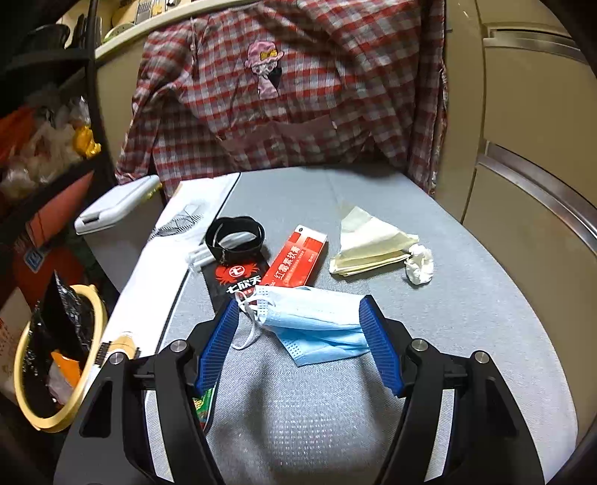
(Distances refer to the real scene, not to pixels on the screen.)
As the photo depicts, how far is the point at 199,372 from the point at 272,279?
0.421ft

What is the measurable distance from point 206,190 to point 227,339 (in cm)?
41.1

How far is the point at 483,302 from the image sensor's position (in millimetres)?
176

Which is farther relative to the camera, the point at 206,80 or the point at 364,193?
the point at 206,80

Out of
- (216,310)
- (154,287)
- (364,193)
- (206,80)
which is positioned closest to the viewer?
(216,310)

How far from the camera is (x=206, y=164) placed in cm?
57.8

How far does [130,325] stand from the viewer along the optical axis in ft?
0.591

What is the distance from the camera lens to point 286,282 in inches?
7.51

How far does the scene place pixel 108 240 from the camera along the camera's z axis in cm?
39.4

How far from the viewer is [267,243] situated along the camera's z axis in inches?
11.20

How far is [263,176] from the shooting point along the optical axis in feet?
1.587

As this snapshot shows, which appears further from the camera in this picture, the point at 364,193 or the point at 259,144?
the point at 259,144

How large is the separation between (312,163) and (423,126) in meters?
0.270

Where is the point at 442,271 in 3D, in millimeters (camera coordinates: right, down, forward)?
(162, 30, 220)

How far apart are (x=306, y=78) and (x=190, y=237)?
1.185ft

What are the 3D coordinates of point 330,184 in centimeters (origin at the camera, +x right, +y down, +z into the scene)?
(6.1, -11.6, 42.5)

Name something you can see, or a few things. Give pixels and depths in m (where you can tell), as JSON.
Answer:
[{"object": "black band", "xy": [235, 235]}, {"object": "black packet", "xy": [239, 280], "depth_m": 0.227}, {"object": "yellowish napkin", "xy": [369, 239], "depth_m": 0.213}, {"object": "red box", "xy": [299, 257], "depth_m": 0.214}, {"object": "white tissue ball", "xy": [420, 265], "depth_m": 0.208}, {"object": "grey table", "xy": [466, 336], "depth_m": 0.153}]

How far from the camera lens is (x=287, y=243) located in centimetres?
22.7
